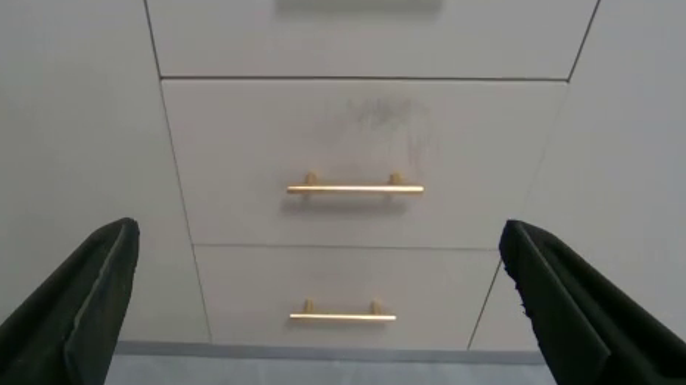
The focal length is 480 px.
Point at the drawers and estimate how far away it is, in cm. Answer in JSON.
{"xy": [364, 155], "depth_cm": 53.0}
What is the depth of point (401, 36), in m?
0.445
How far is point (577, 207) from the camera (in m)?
0.570
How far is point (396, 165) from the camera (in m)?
0.537
